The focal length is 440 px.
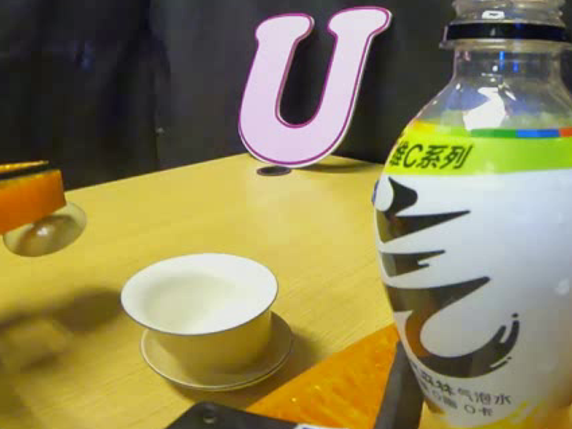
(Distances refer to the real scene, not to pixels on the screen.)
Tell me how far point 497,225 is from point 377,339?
0.077m

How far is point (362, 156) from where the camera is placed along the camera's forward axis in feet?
2.512

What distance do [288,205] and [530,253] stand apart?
1.666 ft

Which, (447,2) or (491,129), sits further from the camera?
(447,2)

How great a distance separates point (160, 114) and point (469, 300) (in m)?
1.117

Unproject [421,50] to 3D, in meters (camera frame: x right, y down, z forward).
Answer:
(0.191, -0.279, 0.582)

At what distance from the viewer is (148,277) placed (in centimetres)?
24.6

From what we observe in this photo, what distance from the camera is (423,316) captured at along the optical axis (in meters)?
0.090

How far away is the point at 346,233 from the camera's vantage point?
462mm

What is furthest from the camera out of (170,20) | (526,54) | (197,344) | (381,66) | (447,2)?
(170,20)

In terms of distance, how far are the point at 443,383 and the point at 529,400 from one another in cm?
2.2

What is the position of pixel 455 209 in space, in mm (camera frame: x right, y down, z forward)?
(31, -1, 76)

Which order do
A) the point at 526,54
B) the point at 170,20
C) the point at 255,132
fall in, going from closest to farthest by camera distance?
the point at 526,54, the point at 255,132, the point at 170,20

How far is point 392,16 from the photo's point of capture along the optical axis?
0.600 metres

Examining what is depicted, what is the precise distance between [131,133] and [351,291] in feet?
3.084

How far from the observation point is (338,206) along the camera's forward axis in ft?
1.808

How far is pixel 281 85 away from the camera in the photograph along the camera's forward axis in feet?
2.627

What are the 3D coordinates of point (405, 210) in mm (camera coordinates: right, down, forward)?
(24, -1, 85)

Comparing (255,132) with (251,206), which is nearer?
(251,206)

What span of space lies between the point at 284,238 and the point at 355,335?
0.202 meters

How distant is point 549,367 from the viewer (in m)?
0.082

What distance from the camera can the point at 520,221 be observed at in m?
0.070
